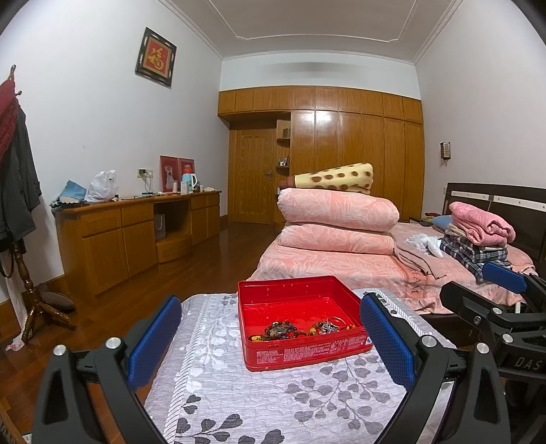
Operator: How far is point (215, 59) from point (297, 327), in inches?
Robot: Roughly 165.9 in.
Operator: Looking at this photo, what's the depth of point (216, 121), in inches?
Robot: The depth is 140.0 in.
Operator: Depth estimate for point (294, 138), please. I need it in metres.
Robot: That's 3.369 m.
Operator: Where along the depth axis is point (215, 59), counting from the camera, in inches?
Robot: That's 121.1 in.
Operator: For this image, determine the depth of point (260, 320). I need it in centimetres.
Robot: Close to 45.8 cm.
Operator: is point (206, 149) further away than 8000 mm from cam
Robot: No
